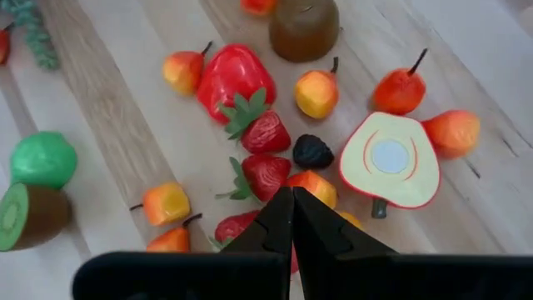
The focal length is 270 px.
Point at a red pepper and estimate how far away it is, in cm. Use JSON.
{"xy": [233, 71], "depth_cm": 18.6}
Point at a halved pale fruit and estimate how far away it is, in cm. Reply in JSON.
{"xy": [390, 160], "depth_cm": 15.8}
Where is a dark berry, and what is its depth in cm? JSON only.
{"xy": [312, 152], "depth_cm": 17.4}
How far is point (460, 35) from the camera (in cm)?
18.6
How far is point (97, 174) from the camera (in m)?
0.219
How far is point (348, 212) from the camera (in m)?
0.185
